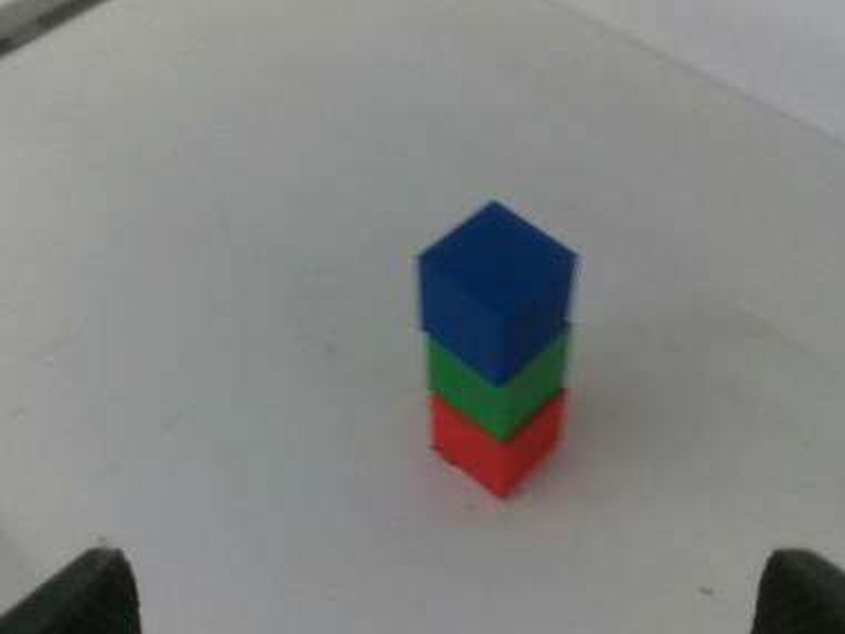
Input: How far would the fingers have to move in a straight line to touch the blue cube located at (495, 271), in cm? Reply in plain English.
Output: From the fingertips, the distance to the blue cube located at (495, 271) comes to 30.8 centimeters.
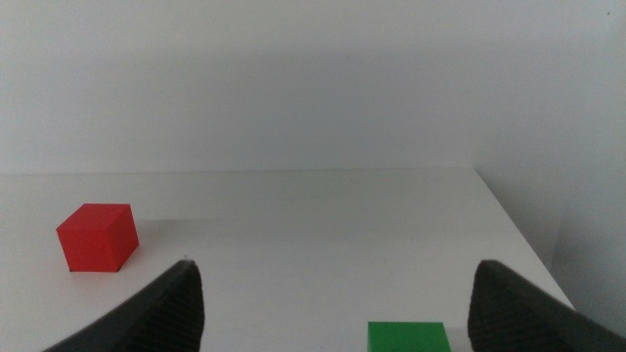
Input: How far would the fingers have to move in a straight line to touch the green cube located at (394, 336), in cm? Reply in plain English.
Output: From the fingertips, the distance to the green cube located at (394, 336) comes to 18.9 centimeters.
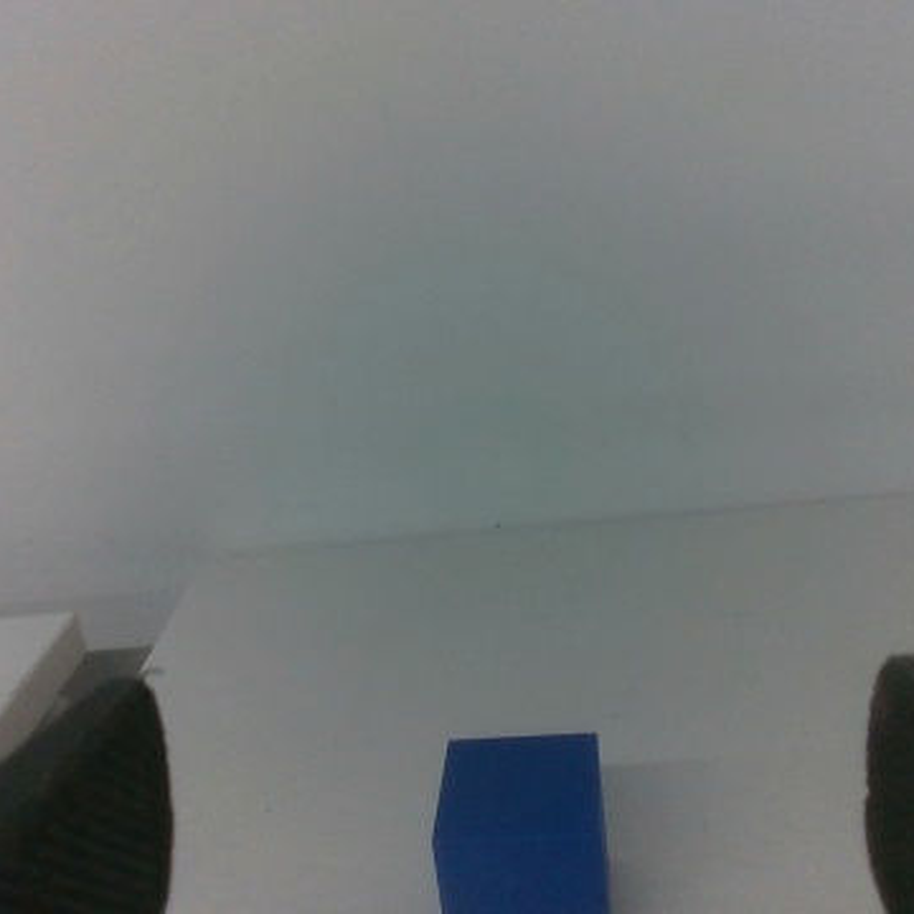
Input: How far would the fingers have to move in a straight line to touch the blue cube located at (521, 861), in cm? Reply in plain English.
Output: From the fingertips, the distance to the blue cube located at (521, 861) comes to 23.6 centimeters.
